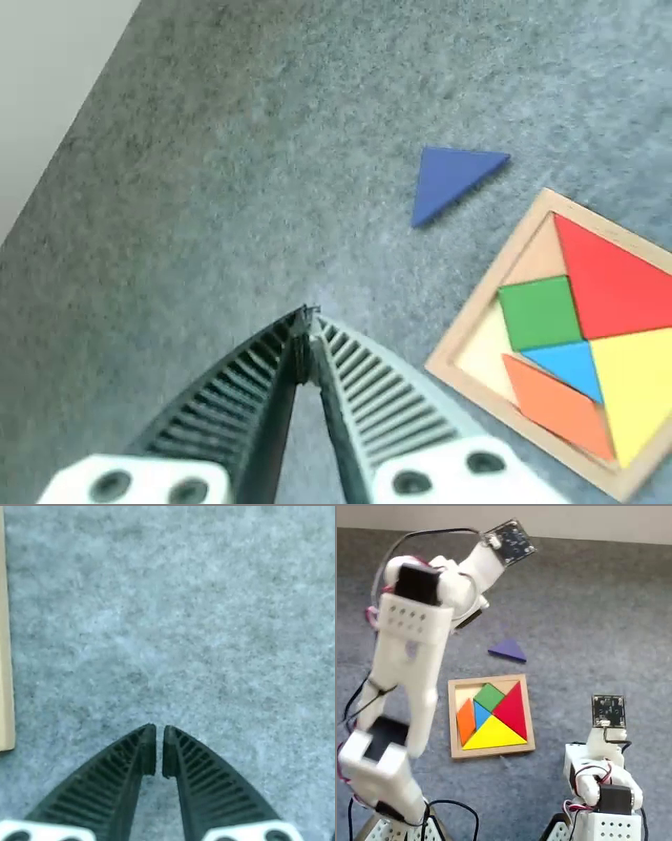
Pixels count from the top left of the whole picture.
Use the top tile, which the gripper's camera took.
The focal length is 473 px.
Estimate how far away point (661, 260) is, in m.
0.234
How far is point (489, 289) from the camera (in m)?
0.260
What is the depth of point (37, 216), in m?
0.377
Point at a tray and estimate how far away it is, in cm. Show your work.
Pixel: (472, 327)
Endpoints: (526, 437), (656, 246)
Size in the image = √((656 - 526)² + (437 - 246)²) = 231 px
True size ≈ 11.9 cm
Distance from the camera = focal length × true size / size in the image = 473 × 11.9 / 231 = 24.4 cm
